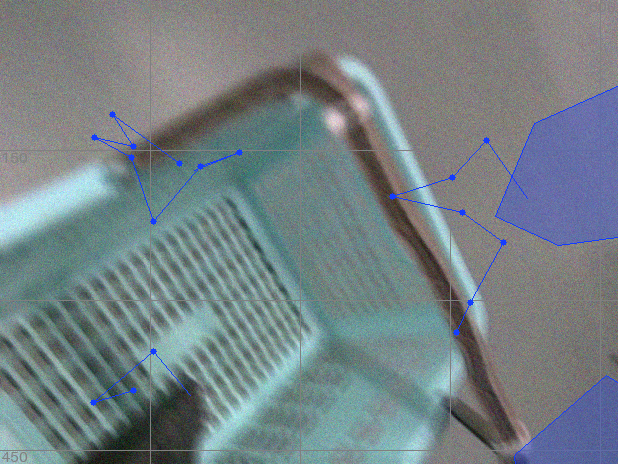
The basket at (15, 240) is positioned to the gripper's left.
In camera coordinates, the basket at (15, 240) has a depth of 24.3 cm.
